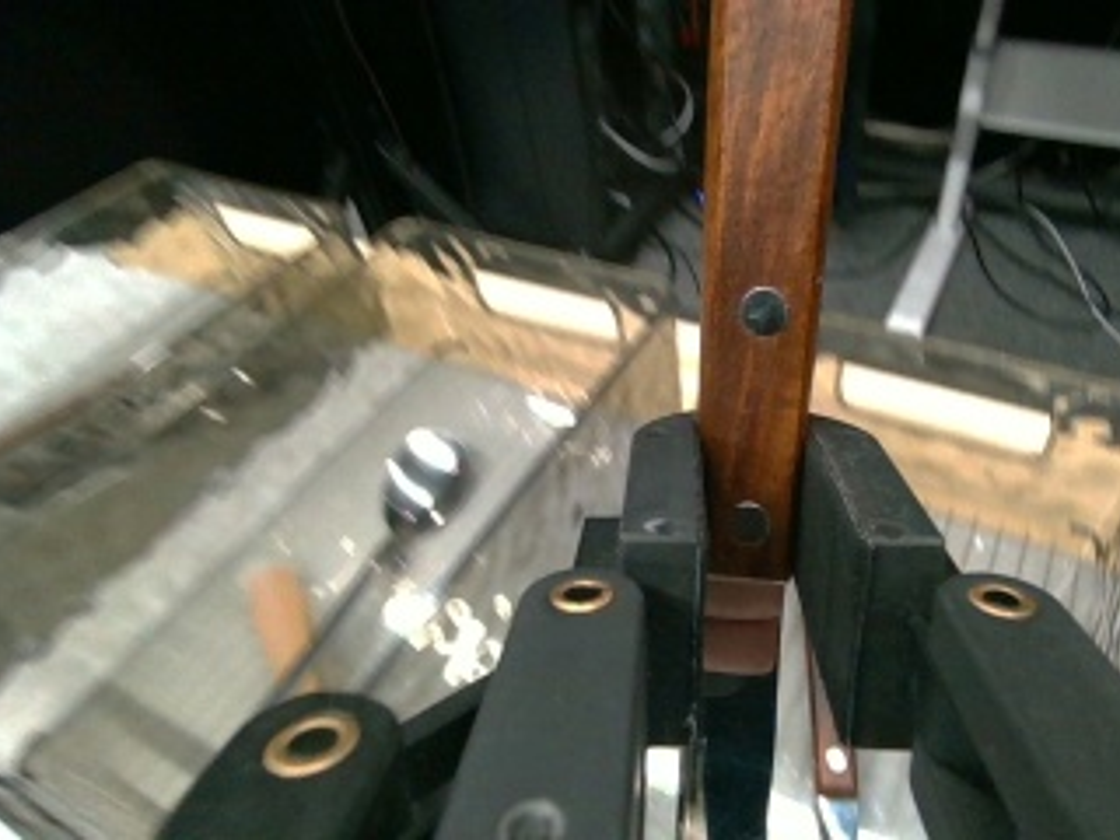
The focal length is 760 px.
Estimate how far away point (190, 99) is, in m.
1.17
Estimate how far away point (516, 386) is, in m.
0.39
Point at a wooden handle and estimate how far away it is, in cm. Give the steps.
Position in the image: (778, 64)
Edge pixels: (708, 281), (816, 291)
Size in the image = sqrt((816 - 708)^2 + (291 - 281)^2) = 108 px
Actual size ≈ 1.1 cm
Depth = focal length * actual size / size in the image = 760 * 1.1 / 108 = 7.7 cm
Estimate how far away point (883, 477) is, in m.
0.08
